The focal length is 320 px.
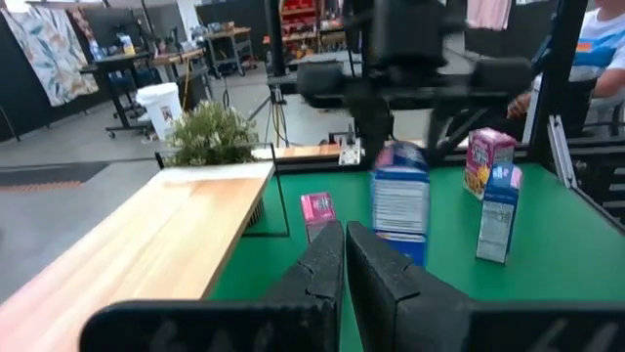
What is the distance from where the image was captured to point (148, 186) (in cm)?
47.9

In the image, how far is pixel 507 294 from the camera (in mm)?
407

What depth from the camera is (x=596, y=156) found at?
66.4cm

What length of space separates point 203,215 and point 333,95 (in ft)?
0.737

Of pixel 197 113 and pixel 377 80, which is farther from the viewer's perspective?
pixel 197 113

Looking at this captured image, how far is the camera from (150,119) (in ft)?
11.479

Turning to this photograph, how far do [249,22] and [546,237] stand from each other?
208.17 inches

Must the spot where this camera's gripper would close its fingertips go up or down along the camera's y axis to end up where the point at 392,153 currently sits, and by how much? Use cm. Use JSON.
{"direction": "up", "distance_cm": 4.1}

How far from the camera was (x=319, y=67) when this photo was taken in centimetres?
27.0

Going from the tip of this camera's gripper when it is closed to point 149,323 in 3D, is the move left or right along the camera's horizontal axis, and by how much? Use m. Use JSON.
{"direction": "left", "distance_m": 0.029}

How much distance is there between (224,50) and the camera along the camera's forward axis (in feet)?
16.550

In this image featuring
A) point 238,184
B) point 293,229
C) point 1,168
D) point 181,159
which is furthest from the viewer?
point 1,168

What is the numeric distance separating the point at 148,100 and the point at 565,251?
12.421ft

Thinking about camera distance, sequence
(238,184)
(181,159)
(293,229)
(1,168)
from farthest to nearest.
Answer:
(1,168) → (293,229) → (181,159) → (238,184)

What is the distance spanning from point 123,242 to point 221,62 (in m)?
5.178

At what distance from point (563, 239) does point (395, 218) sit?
1.305ft

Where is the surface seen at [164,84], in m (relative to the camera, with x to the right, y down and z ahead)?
(-1.731, -1.084, 3.615)

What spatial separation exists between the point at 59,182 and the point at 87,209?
32.58 inches

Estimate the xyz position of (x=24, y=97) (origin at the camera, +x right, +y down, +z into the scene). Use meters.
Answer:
(-3.670, -1.031, 3.960)

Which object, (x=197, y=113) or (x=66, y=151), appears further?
(x=66, y=151)

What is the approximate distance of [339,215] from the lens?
603mm

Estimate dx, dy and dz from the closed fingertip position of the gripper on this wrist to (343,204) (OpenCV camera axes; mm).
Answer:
(46, 33, 526)

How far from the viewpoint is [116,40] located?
3553mm

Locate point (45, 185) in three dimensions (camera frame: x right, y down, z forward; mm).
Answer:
(-2472, 58, 2866)

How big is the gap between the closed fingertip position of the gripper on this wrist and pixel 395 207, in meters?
0.149

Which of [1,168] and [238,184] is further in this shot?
[1,168]

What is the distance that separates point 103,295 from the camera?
0.943ft
